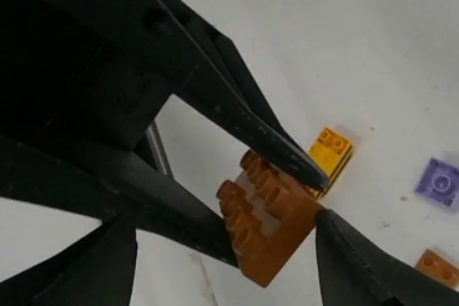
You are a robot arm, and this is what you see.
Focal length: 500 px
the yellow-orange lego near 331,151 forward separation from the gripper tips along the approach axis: 0.204 m
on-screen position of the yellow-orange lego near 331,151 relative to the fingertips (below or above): above
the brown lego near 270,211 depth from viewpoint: 0.159 m
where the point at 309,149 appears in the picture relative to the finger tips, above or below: above
